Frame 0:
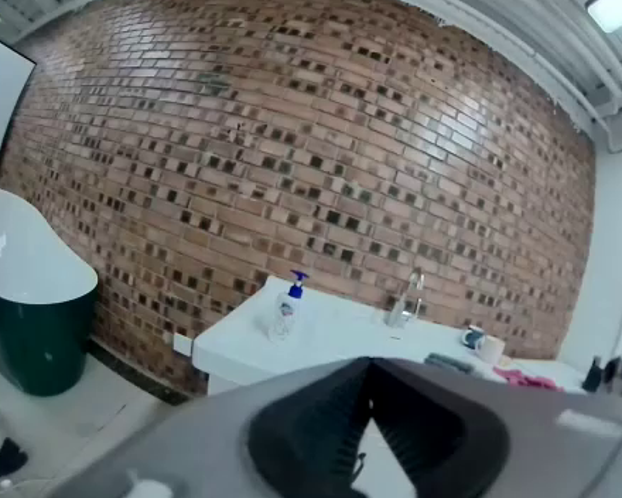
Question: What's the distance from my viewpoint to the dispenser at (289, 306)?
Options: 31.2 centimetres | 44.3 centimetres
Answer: 44.3 centimetres

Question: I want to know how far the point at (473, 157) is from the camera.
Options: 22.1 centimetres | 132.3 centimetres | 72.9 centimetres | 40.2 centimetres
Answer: 72.9 centimetres

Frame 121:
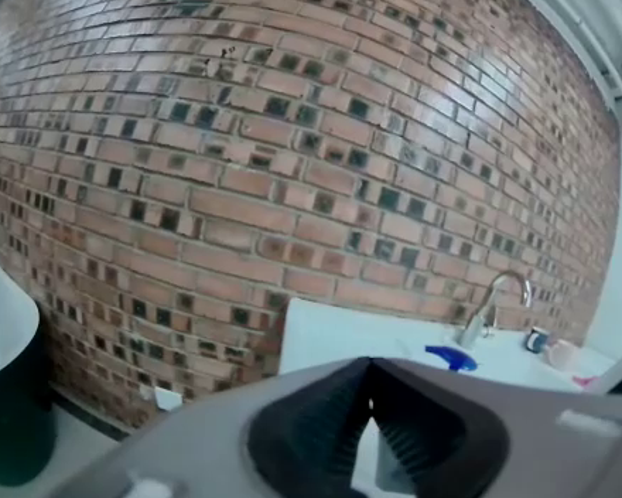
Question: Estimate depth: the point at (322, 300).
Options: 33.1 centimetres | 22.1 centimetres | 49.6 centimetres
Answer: 49.6 centimetres

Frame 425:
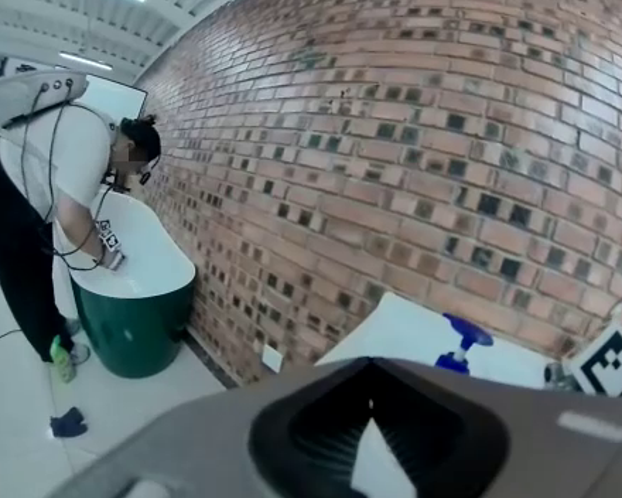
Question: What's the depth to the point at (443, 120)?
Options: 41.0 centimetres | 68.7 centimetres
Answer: 41.0 centimetres

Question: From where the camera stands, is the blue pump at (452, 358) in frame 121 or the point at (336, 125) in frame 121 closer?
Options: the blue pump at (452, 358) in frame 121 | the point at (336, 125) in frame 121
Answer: the blue pump at (452, 358) in frame 121

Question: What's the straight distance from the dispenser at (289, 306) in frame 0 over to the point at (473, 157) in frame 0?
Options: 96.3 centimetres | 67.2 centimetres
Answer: 96.3 centimetres

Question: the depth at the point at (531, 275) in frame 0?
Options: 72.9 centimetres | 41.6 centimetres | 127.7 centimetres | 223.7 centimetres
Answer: 72.9 centimetres

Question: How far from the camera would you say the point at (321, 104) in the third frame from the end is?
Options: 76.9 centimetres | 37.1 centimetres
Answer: 76.9 centimetres

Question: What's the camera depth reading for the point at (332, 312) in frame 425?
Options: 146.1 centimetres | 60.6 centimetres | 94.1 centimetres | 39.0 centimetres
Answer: 60.6 centimetres

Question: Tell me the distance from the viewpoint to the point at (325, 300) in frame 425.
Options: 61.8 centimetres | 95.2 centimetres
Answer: 61.8 centimetres

